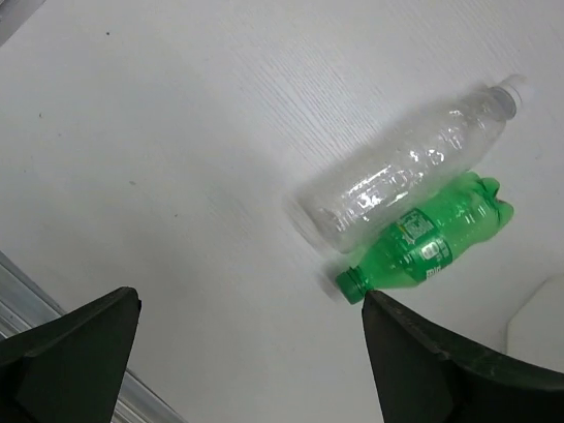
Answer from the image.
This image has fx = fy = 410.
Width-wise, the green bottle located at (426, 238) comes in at 55 millimeters.
